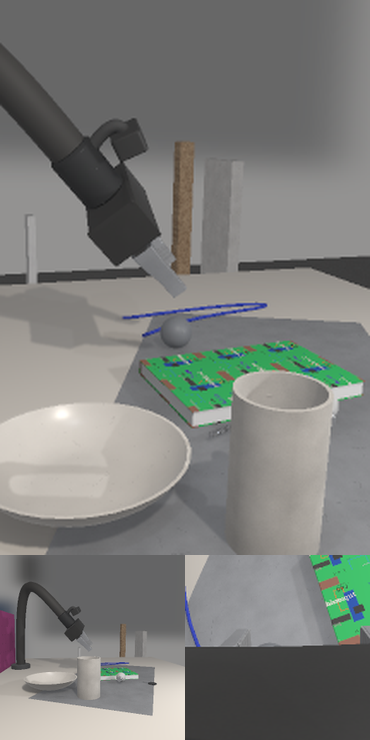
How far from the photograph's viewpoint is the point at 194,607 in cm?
36.1

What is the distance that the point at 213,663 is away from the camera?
0.06 m

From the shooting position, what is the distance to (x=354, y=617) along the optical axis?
253 mm

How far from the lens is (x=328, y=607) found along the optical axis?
267 millimetres

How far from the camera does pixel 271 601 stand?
1.037 ft

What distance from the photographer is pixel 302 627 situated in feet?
0.95
